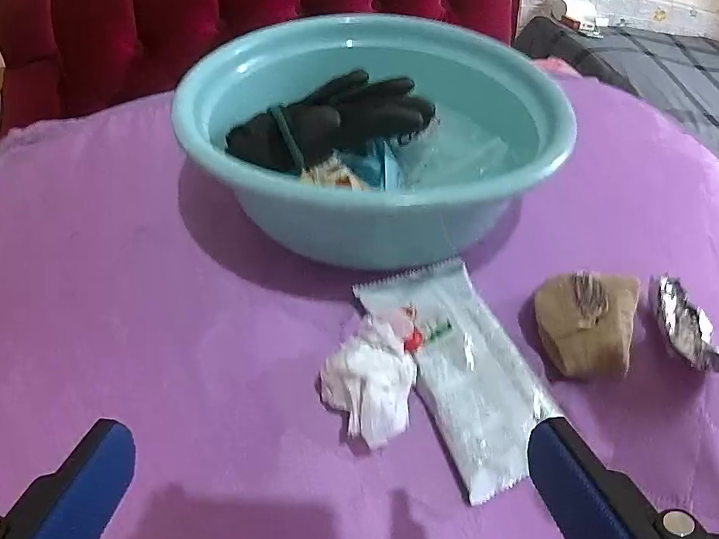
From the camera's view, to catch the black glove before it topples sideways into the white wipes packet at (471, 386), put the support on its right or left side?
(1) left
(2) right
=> 2
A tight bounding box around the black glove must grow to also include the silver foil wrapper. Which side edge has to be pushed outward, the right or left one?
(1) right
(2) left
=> 1
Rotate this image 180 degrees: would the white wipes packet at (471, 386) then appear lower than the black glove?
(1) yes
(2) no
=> 2
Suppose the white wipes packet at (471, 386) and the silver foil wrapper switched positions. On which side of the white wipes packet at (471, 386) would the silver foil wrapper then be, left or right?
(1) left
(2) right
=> 1
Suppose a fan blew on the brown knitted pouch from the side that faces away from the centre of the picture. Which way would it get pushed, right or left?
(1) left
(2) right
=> 1
